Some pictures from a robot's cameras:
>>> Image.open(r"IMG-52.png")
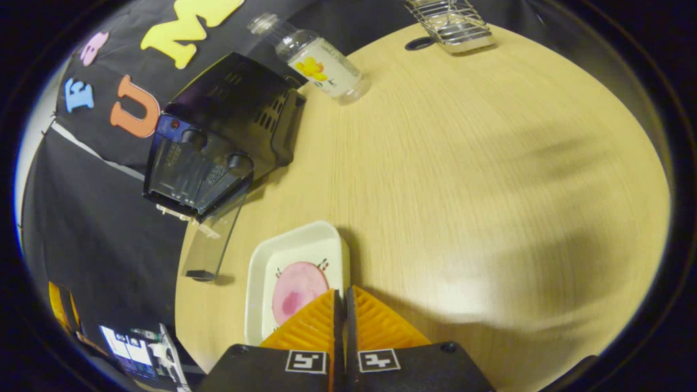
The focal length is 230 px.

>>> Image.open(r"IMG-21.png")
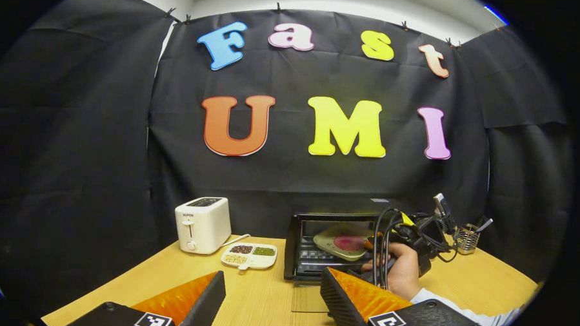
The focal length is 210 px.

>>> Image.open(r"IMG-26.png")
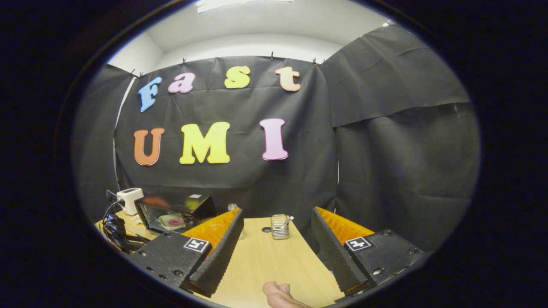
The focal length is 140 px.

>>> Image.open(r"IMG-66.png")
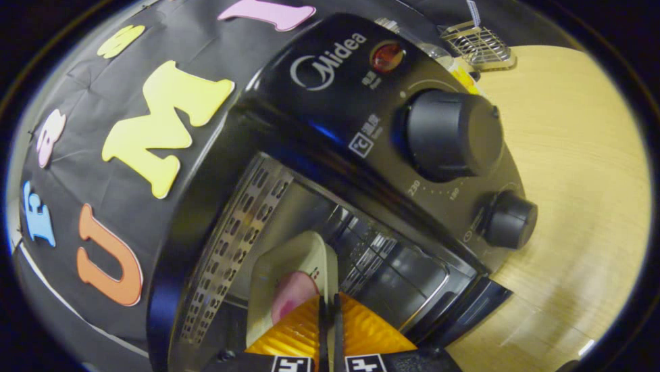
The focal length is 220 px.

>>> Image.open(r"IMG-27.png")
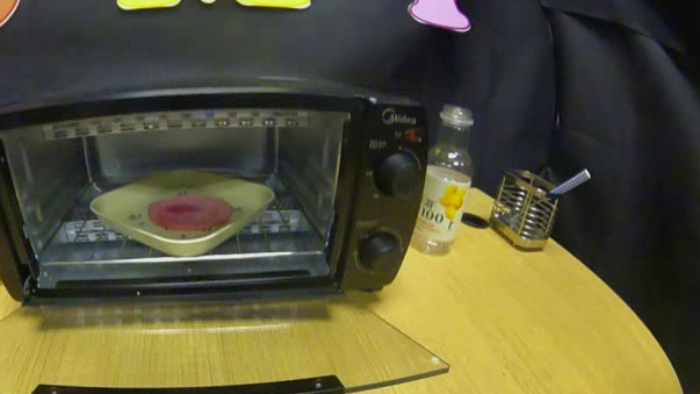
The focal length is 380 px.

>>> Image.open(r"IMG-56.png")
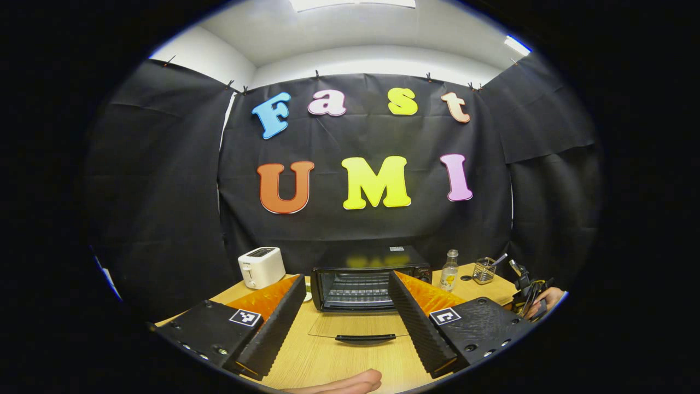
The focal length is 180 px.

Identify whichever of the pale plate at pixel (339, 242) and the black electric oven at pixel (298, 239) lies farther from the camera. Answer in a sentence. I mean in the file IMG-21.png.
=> Depth comparison of the pale plate at pixel (339, 242) and the black electric oven at pixel (298, 239): the farther is the pale plate.
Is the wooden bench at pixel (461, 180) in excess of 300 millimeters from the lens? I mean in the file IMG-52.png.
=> Nope.
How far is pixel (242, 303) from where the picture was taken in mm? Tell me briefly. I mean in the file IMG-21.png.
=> Along the camera's viewing axis, pixel (242, 303) is 324 millimeters out.
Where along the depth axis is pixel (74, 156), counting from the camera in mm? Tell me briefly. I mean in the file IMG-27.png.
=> The image puts pixel (74, 156) at a depth of 346 millimeters.
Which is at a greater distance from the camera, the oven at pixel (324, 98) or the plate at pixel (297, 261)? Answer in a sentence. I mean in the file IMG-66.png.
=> For the oven at pixel (324, 98) versus the plate at pixel (297, 261), the deeper object is the plate.
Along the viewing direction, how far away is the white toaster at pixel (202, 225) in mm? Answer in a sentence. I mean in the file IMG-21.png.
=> Judging by eye, the white toaster at pixel (202, 225) is 529 millimeters from the camera.
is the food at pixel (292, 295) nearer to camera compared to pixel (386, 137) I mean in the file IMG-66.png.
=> Nope.
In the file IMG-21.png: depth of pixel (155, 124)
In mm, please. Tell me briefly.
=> The image puts pixel (155, 124) at a depth of 769 millimeters.
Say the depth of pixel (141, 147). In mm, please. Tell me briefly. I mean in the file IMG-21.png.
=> Pixel (141, 147) is at a depth of 704 millimeters.
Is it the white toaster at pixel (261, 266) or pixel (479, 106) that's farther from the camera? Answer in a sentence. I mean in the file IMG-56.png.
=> Of the pair the white toaster at pixel (261, 266) and pixel (479, 106), the one farther out is pixel (479, 106).
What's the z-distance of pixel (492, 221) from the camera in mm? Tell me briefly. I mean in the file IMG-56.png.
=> The camera sees pixel (492, 221) at a depth of 776 millimeters.
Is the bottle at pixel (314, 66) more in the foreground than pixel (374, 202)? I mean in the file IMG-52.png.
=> Nope.
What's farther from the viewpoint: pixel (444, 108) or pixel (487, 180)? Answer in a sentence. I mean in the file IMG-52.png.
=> Looking at pixel (444, 108) and pixel (487, 180), the one further back is pixel (444, 108).
